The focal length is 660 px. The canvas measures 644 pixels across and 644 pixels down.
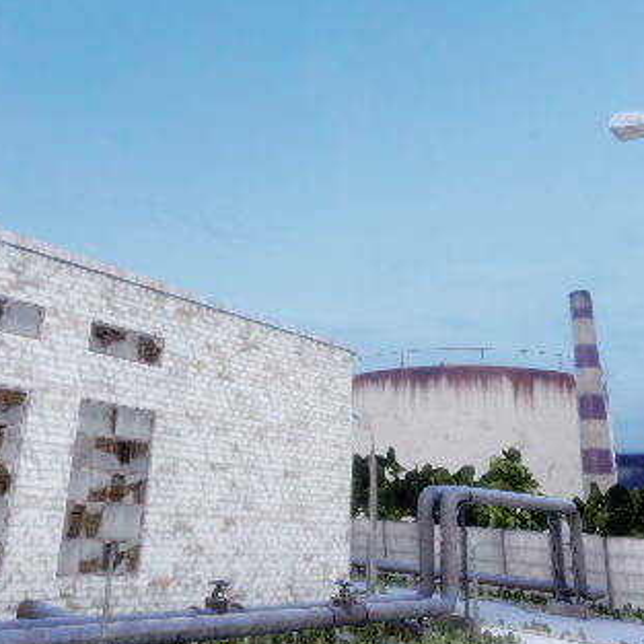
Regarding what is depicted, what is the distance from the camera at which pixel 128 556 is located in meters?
22.4

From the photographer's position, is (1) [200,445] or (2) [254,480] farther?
(2) [254,480]

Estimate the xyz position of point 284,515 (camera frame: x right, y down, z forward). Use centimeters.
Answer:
(-160, 744, 2571)

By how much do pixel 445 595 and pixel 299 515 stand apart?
237 inches

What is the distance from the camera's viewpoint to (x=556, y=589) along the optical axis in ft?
114

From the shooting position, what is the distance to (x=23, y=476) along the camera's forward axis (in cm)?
1806

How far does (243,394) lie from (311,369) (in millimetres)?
4135

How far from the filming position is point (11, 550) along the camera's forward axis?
17.5 metres

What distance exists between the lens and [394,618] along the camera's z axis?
22.7m

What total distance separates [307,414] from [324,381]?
183 centimetres

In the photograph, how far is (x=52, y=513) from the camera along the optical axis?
60.9ft

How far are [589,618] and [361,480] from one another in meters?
20.7

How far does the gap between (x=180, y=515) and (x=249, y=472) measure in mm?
3495

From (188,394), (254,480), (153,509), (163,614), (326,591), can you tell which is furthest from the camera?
(326,591)

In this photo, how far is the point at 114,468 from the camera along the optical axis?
2423 cm

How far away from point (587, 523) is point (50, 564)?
33.3 m

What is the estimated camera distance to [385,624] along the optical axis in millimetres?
24663

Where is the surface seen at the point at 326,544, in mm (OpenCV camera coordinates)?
(-34, 8970, 27223)

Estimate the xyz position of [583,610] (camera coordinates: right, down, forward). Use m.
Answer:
(12.05, 13.60, 33.47)

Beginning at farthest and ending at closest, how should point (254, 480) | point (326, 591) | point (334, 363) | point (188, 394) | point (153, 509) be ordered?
point (334, 363)
point (326, 591)
point (254, 480)
point (188, 394)
point (153, 509)

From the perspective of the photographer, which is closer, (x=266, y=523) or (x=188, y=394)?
(x=188, y=394)

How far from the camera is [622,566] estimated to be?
37.9 m

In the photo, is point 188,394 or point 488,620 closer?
point 188,394
